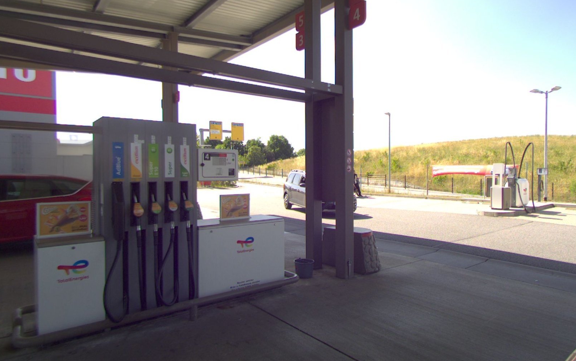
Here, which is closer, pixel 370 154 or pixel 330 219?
pixel 330 219

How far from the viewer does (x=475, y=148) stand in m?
46.7

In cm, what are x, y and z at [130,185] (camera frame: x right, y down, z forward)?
(-155, 4, 356)

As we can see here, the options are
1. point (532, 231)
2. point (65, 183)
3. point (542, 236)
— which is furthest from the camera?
point (532, 231)

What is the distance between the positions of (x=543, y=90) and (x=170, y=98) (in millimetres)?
16148

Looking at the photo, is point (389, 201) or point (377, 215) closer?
point (377, 215)

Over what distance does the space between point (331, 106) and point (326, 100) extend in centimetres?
14

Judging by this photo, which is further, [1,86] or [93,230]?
[1,86]

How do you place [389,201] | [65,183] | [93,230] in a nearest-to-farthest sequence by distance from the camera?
[65,183] < [93,230] < [389,201]

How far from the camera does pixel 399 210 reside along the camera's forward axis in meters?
14.7

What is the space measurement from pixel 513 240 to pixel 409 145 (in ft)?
176

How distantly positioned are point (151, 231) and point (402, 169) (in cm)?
4341

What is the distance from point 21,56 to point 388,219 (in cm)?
1031

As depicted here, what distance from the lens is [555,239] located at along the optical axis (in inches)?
316

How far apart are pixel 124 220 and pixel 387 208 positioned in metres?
13.6

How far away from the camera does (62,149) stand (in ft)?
10.6

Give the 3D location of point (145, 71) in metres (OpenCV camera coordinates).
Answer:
(-1.63, -1.20, 4.14)

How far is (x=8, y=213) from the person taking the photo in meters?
6.50

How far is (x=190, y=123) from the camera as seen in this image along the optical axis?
3934mm

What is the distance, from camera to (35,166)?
300 cm

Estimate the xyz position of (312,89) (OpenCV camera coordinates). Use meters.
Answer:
(0.34, -1.21, 4.90)

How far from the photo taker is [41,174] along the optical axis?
3138 millimetres

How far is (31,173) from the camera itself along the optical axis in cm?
307
